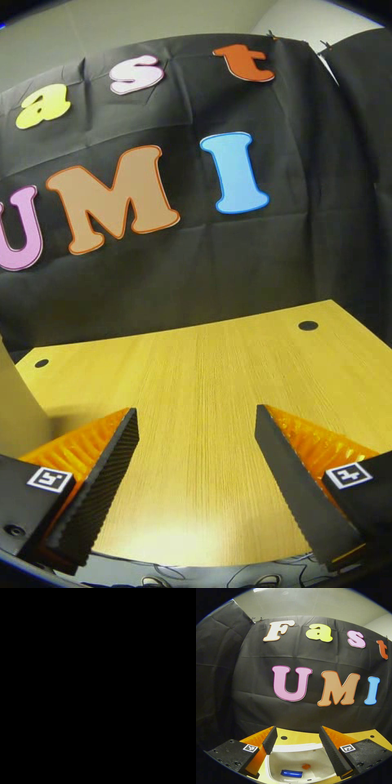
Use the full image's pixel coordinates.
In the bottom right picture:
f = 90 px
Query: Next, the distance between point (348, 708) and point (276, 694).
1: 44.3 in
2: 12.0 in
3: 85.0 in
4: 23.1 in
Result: 4
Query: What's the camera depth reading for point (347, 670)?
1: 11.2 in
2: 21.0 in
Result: 2
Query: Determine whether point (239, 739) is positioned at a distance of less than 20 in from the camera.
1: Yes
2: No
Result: 2
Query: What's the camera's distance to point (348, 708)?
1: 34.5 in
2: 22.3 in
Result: 2
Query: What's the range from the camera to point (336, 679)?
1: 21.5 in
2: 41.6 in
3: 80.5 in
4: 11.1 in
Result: 1
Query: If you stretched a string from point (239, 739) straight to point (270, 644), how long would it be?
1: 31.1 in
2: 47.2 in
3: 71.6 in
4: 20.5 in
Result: 2
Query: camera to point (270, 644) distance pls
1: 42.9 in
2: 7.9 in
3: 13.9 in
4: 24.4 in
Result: 4
